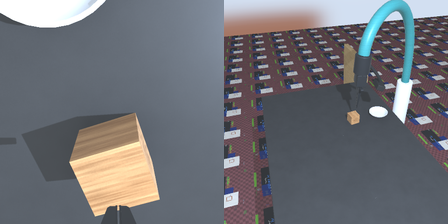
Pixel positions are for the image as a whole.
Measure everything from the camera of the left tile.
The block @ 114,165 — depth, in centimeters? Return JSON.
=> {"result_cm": 15.9}
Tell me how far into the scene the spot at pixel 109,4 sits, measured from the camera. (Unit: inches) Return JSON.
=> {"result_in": 6.5}
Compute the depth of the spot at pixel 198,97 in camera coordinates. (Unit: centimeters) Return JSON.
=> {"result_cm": 18.6}
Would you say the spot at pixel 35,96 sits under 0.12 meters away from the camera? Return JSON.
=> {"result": false}
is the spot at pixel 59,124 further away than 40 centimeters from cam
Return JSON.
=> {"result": false}
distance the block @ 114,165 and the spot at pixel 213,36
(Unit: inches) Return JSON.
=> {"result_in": 4.0}
